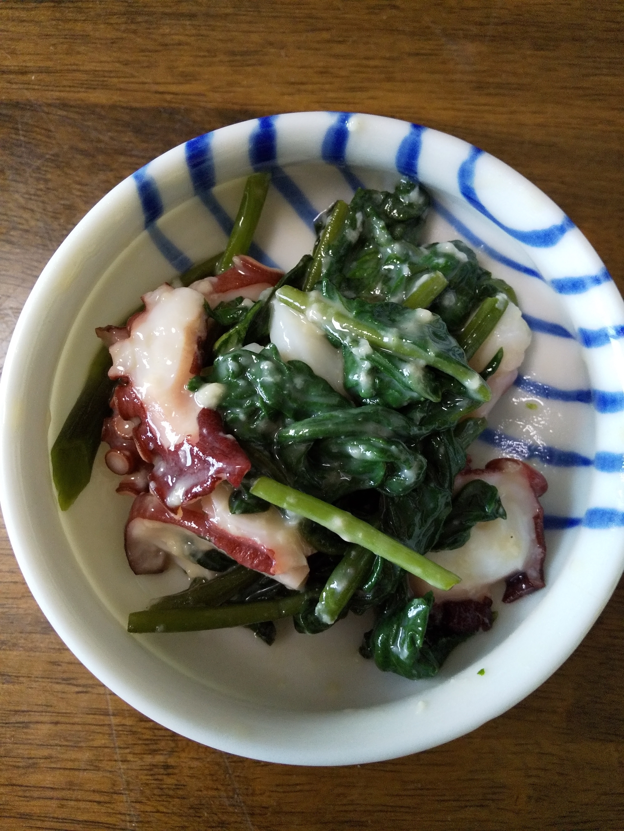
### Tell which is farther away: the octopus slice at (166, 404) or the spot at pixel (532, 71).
the spot at pixel (532, 71)

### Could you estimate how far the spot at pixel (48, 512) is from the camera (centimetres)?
14.7 centimetres

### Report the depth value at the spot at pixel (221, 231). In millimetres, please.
166 millimetres

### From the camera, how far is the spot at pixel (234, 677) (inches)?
6.2 inches

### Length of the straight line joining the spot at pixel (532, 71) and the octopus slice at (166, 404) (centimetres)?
10.6 centimetres

